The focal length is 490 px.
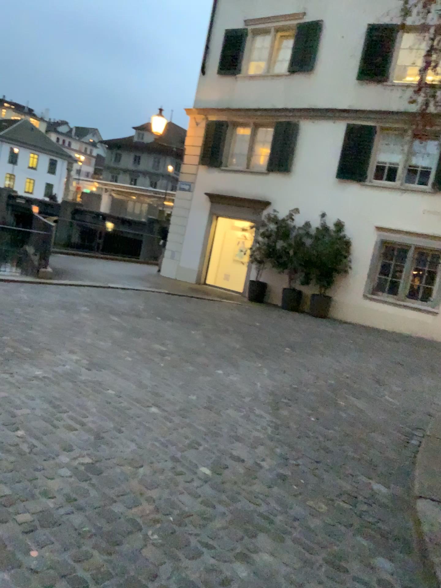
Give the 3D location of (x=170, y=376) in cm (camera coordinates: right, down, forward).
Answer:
(-49, 87, 482)

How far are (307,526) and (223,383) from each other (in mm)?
2502

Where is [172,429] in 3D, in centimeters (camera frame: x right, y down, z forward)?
(-33, 100, 345)

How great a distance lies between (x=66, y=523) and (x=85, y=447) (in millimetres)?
786

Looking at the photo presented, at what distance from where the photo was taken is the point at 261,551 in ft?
7.15

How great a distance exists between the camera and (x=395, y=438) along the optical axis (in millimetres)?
4293

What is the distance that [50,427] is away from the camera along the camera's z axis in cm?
312

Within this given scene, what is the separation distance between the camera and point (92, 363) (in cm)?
483

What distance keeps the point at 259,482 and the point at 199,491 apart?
418 mm

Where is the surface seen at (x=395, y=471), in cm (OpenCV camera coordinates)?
(126, 132, 353)

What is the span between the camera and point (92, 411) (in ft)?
11.5

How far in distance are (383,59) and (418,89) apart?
32 cm

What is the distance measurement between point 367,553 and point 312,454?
1.16m

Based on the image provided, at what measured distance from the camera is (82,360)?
16.0ft

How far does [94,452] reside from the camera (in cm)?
287

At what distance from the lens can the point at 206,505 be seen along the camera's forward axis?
249 centimetres

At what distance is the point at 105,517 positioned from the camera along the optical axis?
224 cm
